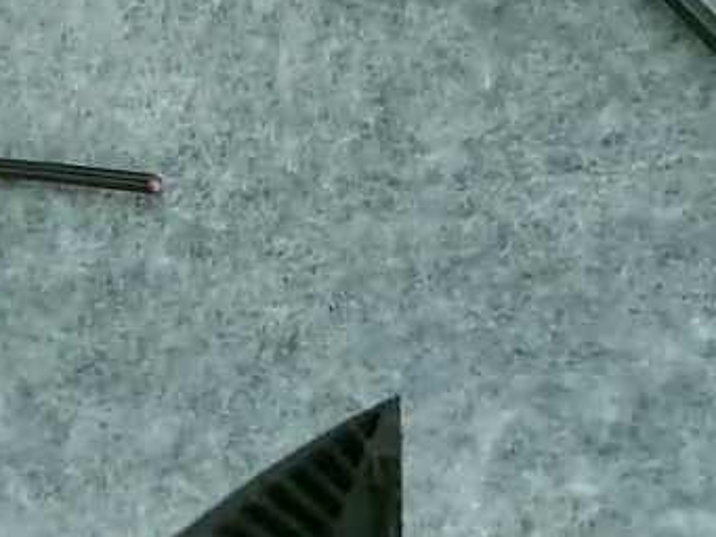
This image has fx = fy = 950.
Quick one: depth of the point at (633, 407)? About 15.6 cm.
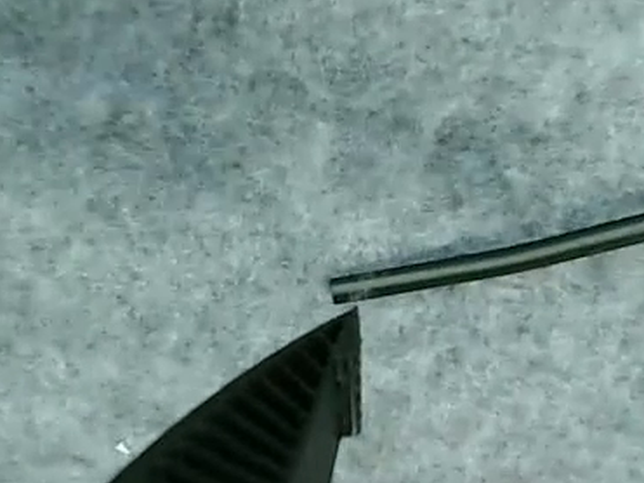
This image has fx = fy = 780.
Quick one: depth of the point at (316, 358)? About 11.9 cm.
